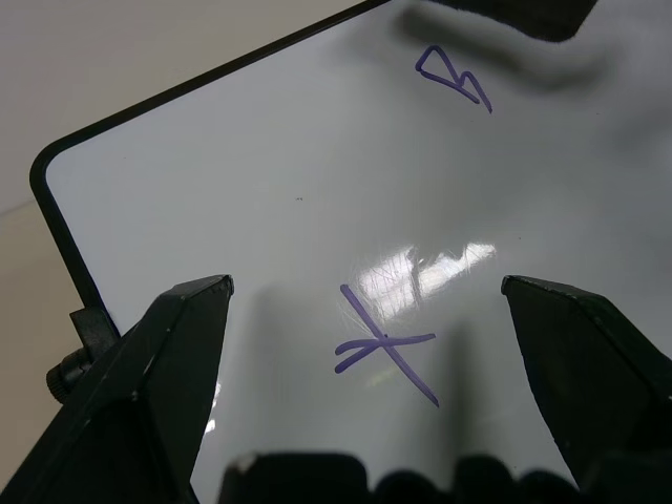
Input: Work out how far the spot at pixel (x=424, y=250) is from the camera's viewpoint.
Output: Roughly 13.1 centimeters
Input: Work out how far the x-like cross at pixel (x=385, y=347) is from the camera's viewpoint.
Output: Roughly 11.8 centimeters
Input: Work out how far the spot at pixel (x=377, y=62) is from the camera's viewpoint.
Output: Roughly 15.9 centimeters
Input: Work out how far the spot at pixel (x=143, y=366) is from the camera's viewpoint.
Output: Roughly 6.2 centimeters
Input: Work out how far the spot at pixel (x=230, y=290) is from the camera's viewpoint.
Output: Roughly 11.5 centimeters
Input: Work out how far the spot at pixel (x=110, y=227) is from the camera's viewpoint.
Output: Roughly 12.6 centimeters
